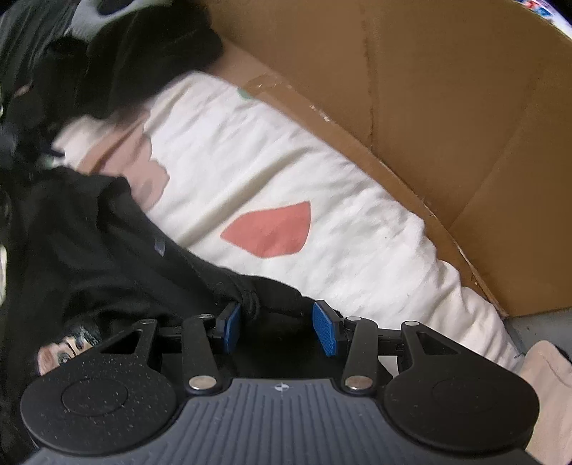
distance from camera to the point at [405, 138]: 20 centimeters
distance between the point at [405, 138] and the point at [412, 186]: 6 centimeters
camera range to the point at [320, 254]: 22 centimeters
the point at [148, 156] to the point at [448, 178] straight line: 32 centimeters
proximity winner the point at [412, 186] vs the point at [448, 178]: The point at [448, 178]
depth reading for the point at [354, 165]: 25 centimeters
